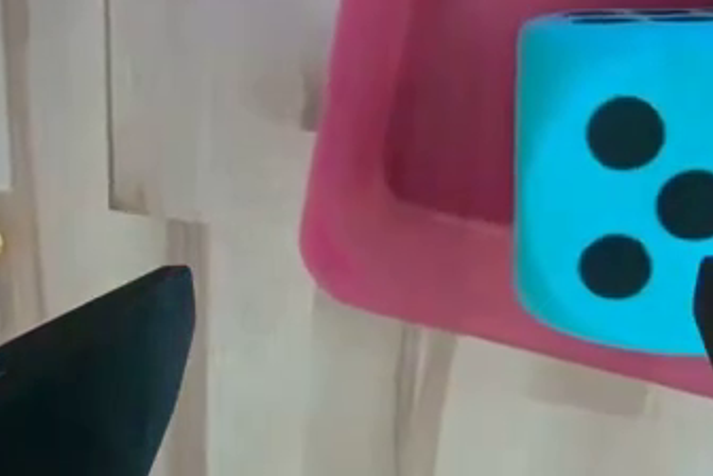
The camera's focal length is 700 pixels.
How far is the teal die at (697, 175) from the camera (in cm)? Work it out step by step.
Physical size ≈ 8.1 cm
Endpoints: (697, 9), (697, 353)
Apparent size = 353 - 9 = 344 px
Distance from the camera = focal length · physical size / apparent size = 700 · 8.1 / 344 = 16.5 cm
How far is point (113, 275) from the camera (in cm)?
28.8
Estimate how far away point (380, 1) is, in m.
0.238
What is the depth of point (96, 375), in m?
0.078
